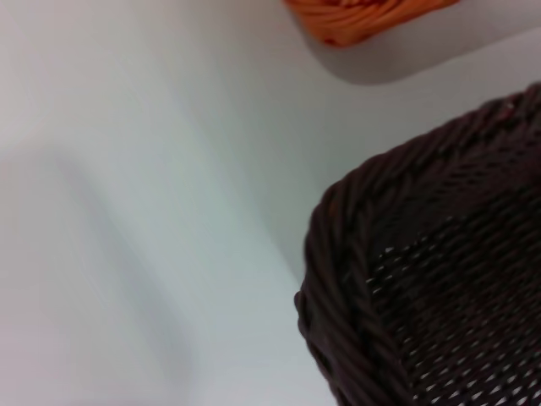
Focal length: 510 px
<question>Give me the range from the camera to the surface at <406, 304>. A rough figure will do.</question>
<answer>29 cm</answer>
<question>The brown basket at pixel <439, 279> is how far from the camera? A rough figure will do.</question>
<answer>30 cm</answer>
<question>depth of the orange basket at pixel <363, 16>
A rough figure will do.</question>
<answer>23 cm</answer>
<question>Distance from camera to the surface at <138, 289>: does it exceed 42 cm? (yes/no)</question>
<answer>no</answer>
